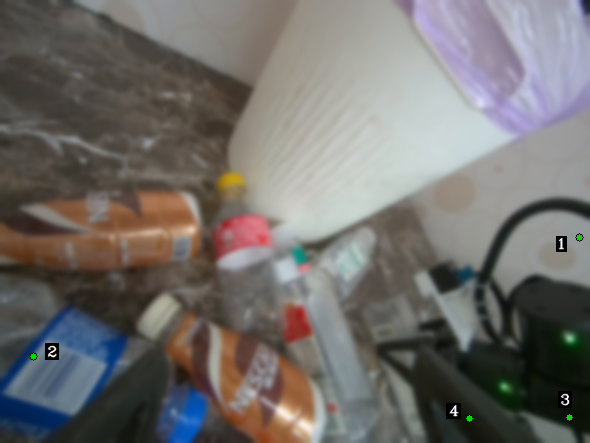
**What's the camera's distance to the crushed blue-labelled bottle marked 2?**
12.3 centimetres

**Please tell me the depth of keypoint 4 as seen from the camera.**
6.7 centimetres

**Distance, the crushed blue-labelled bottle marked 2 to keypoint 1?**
85.6 centimetres

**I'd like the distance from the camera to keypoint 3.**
22.2 centimetres

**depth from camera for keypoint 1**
54.7 centimetres

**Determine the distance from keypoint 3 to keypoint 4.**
27.0 centimetres

